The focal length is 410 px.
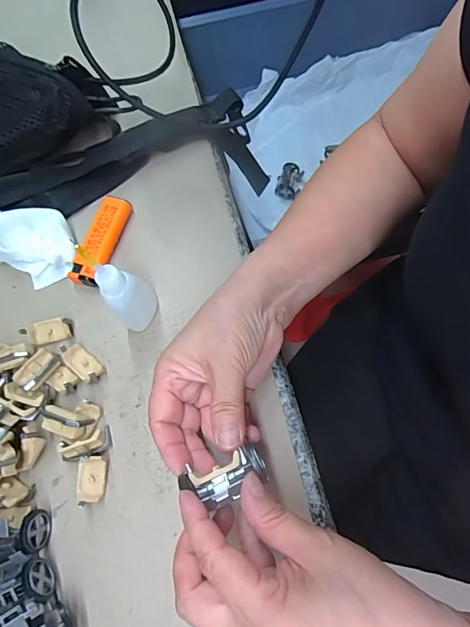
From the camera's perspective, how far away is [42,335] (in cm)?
34.2

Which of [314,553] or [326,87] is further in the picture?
[326,87]

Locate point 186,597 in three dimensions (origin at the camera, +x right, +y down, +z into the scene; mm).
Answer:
(-23, 139, 186)

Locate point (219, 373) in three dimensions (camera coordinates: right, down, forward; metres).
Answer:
(-0.008, 0.038, 0.247)

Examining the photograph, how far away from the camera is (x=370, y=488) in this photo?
15.16 inches

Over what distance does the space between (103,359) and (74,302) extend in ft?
0.19

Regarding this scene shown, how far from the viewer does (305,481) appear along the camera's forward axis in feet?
0.90

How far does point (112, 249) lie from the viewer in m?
0.36

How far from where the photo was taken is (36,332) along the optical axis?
342mm

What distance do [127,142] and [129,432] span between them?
250 millimetres

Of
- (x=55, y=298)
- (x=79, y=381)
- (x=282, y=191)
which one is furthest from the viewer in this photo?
(x=282, y=191)

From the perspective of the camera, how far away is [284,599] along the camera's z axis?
16.4cm

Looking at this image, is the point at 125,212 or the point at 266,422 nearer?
the point at 266,422

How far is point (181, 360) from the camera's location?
10.40 inches

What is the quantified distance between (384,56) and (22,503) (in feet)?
2.71

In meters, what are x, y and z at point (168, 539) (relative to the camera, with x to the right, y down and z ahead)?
(-0.046, 0.159, 0.272)

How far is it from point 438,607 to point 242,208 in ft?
1.95

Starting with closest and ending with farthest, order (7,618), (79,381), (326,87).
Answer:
(7,618), (79,381), (326,87)

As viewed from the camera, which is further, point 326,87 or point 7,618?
point 326,87

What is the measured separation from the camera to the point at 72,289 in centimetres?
36.1

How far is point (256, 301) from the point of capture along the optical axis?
0.27 m

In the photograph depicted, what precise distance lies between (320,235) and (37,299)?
240mm

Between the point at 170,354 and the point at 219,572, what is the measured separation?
0.14 m
